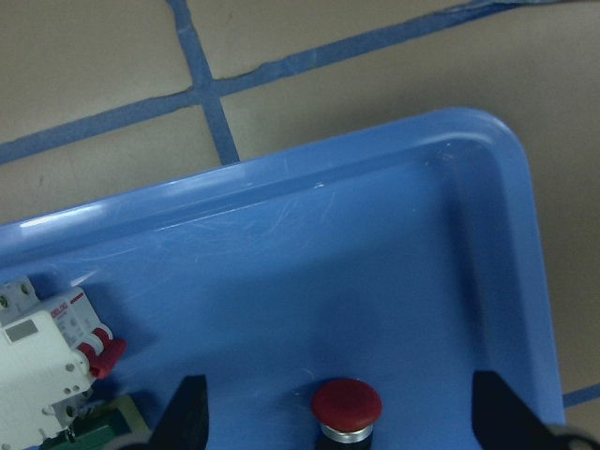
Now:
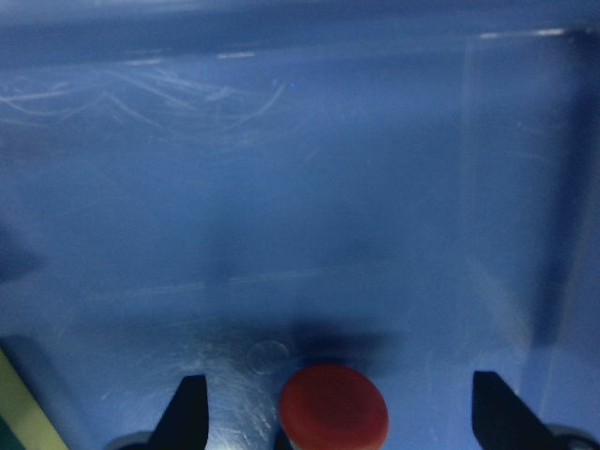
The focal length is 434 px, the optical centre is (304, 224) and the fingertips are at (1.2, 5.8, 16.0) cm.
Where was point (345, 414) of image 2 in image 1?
[348, 404]
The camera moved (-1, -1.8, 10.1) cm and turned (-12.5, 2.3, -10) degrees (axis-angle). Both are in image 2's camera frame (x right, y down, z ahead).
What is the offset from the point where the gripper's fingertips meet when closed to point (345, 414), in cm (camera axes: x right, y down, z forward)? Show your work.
Same point in image 1: (348, 404)
Lens distortion: small
Corrected for the turn = (348, 404) rotated by (12.5, -2.3, 10) degrees = (306, 304)
Shift in y = 304 - 414 = -110 px
Pixels from centre = 304 - 224 = 80 px
Depth = (focal length * move down - pixels from centre * move ahead) / shift = (434 * (-1.8) - 80 * 10.1) / (-110) = (-781.2 - 808) / (-110) = -1589.2 / (-110) = 14.4 cm
Right of the camera = (x - centre x) * depth / focal length = (345 - 304) * 14.4 / 434 = 1.4 cm
Down from the camera = (y - centre y) * depth / focal length = (414 - 224) * 14.4 / 434 = 6.3 cm
Offset = (right, down, depth) - fingertips = (1.4, 6.3, 14.4) - (1.2, 5.8, 16.0) = (0.2, 0.5, -1.6) cm
If I closed now, would that point be between the fingertips? yes
